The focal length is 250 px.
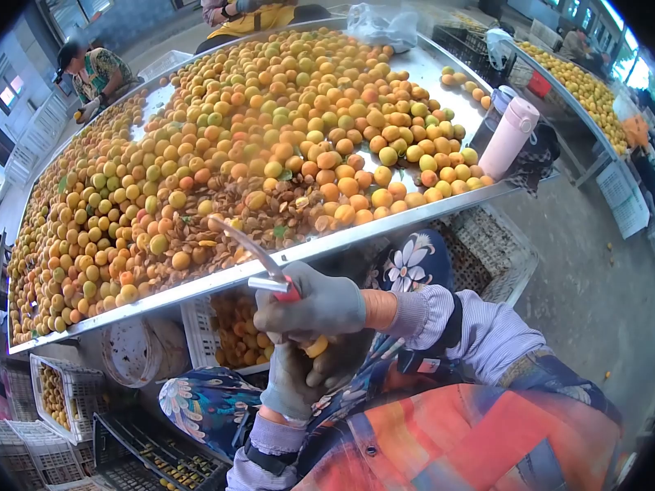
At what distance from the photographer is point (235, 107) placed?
56.2 centimetres

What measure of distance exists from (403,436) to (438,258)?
27.2cm

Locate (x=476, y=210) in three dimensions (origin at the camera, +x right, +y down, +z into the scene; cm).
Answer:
(47.2, -11.5, 69.3)

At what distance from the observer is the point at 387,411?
0.243 metres

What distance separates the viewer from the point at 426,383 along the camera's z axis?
1.071 feet

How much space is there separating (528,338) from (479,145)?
0.452 meters

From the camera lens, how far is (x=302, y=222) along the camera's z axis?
45.1 centimetres

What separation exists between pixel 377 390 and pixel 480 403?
197 millimetres

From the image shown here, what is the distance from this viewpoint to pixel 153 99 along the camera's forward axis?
2.393 feet

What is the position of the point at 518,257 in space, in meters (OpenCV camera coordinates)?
(0.609, 0.033, 0.632)

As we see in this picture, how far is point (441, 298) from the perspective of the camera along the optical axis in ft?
0.863

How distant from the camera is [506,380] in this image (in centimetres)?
18.2

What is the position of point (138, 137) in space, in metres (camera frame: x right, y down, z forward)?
(-0.667, -0.396, 0.647)

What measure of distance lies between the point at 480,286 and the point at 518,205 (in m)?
0.508

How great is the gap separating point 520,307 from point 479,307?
0.746 metres

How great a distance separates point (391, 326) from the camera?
0.254 metres

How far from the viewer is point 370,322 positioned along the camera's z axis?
249 mm

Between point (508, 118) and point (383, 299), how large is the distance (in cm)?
41.2
